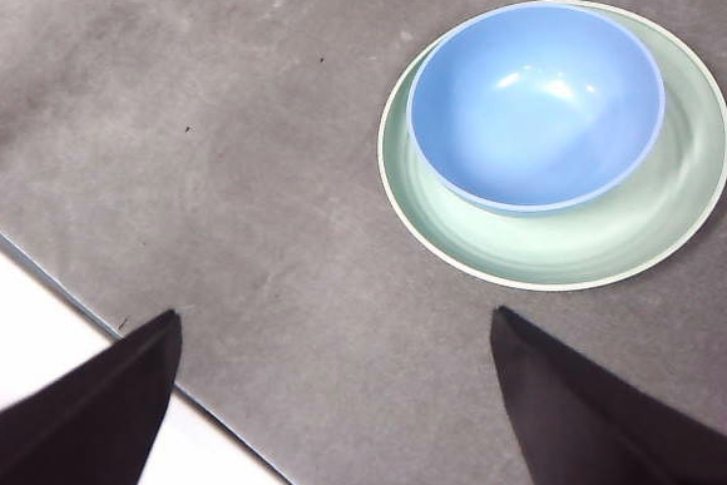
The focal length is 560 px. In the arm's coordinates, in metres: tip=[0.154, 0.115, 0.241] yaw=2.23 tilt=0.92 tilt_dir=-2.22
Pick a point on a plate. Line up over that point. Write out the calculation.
Plate: at (594, 243)
Where the gripper would land: (466, 436)
Offset right in the picture ≈ 0.084 m
Offset up in the picture ≈ 0.100 m
Picture right, in the arm's axes = (cos(yaw), sin(yaw)) = (cos(2.23), sin(2.23)) = (-0.612, 0.790)
Picture up, in the arm's axes = (-sin(yaw), cos(yaw)) = (-0.790, -0.612)
Move = offset right × picture right + offset up × picture up = 0.084 × (-0.612, 0.790) + 0.100 × (-0.790, -0.612) = (-0.130, 0.005) m
New position = tip + move = (0.154, 0.115) + (-0.130, 0.005) = (0.024, 0.120) m
Distance to move = √((-0.130)² + 0.005²) = 0.130 m
Lined up already (within 0.02 m)? 0.130 ≥ 0.02, so no
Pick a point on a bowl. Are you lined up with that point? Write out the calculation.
Bowl: at (535, 104)
Where the gripper would land: (466, 436)
Offset right in the picture ≈ 0.067 m
Offset up in the picture ≈ 0.201 m
Picture right, in the arm's axes = (cos(yaw), sin(yaw)) = (cos(2.23), sin(2.23)) = (-0.612, 0.790)
Picture up, in the arm's axes = (-sin(yaw), cos(yaw)) = (-0.790, -0.612)
Move = offset right × picture right + offset up × picture up = 0.067 × (-0.612, 0.790) + 0.201 × (-0.790, -0.612) = (-0.200, -0.070) m
New position = tip + move = (0.154, 0.115) + (-0.200, -0.070) = (-0.046, 0.045) m
Distance to move = √((-0.200)² + (-0.070)²) = 0.212 m
Lined up (within 0.02 m)? 0.212 ≥ 0.02, so no
